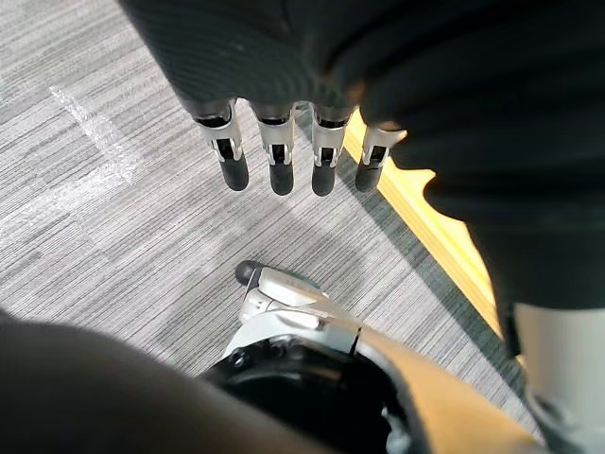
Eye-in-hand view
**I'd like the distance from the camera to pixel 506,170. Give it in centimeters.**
6.6

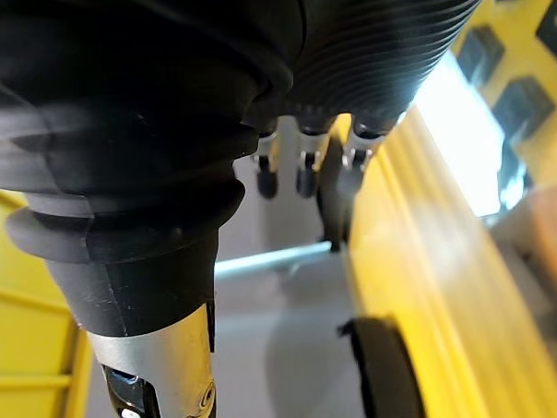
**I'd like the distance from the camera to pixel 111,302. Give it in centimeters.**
6.8

